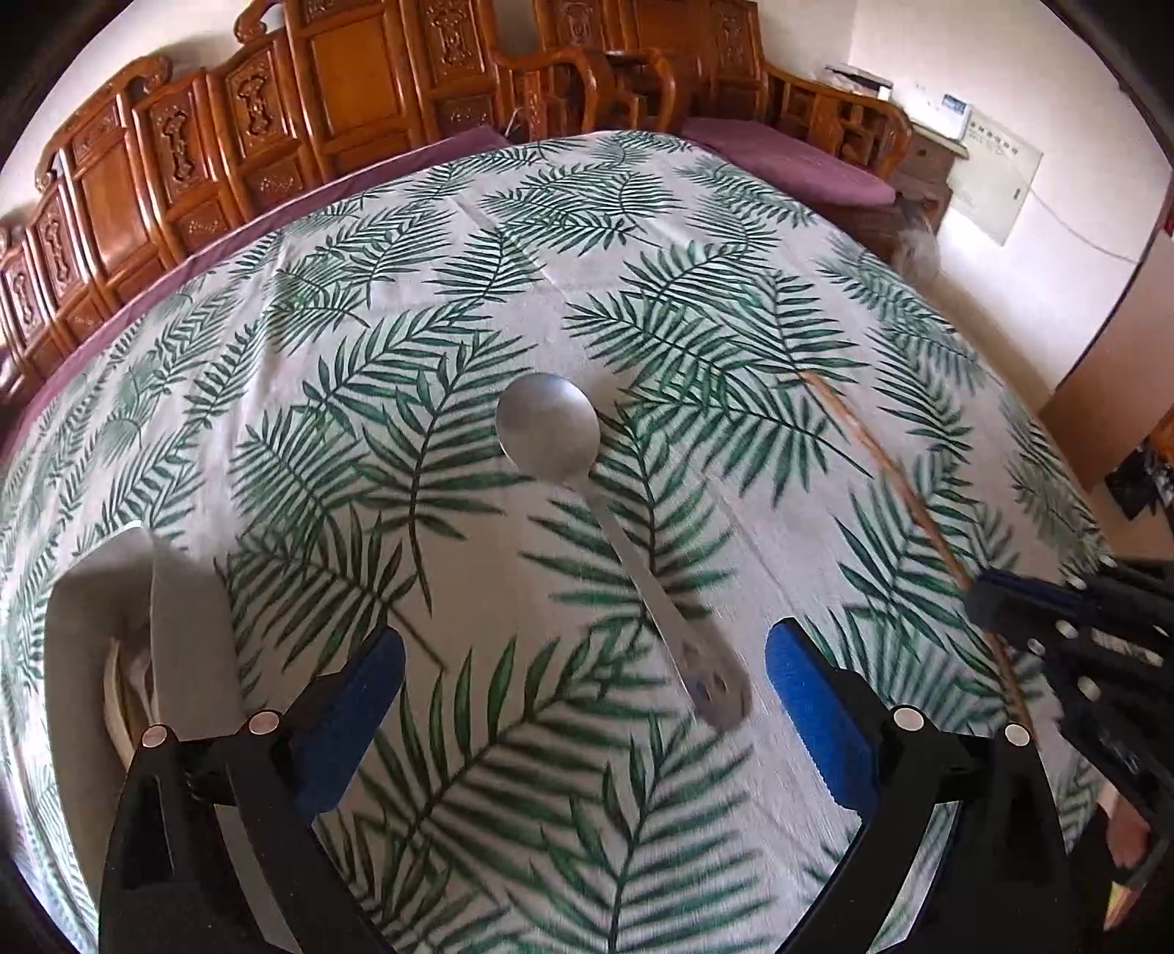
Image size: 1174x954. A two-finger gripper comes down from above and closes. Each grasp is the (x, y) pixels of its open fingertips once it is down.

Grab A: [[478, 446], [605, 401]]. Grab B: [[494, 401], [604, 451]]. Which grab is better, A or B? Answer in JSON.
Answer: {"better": "A", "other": "slips"}

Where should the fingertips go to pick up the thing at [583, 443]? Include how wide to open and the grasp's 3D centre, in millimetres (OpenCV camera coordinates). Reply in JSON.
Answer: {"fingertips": [[482, 444], [607, 407]], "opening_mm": 58, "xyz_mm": [-18, -33, 197]}

